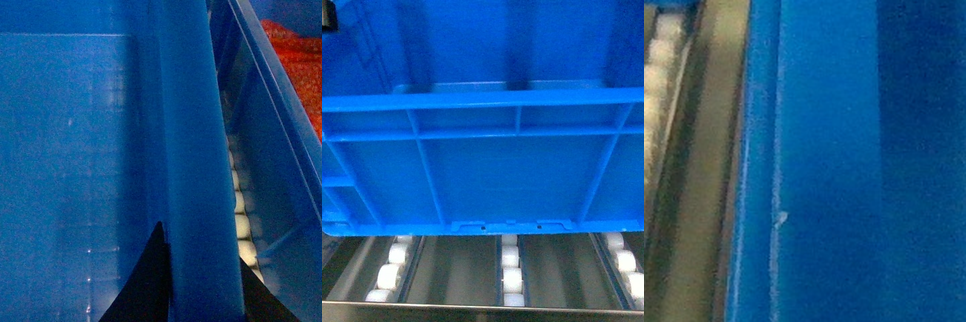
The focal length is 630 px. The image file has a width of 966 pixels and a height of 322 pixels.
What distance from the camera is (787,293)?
7.4 cm

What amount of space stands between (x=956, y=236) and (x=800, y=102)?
182 mm

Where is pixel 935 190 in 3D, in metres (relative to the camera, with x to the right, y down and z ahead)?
(0.054, 0.013, 0.267)

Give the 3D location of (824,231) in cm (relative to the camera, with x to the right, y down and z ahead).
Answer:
(0.2, 0.9, 7.9)

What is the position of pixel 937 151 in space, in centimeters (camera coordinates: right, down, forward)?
(5.6, -0.3, 27.6)

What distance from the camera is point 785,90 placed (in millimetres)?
90

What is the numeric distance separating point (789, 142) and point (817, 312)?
0.079ft

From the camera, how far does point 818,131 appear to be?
8.7 centimetres

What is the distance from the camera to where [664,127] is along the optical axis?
0.471 meters

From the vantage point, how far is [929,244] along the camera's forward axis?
0.836ft

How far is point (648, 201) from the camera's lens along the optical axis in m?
0.420

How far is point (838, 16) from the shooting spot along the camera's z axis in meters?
0.097

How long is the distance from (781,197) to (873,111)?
1.9cm

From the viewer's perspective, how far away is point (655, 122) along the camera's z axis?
0.475 m

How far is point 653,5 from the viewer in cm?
56.3
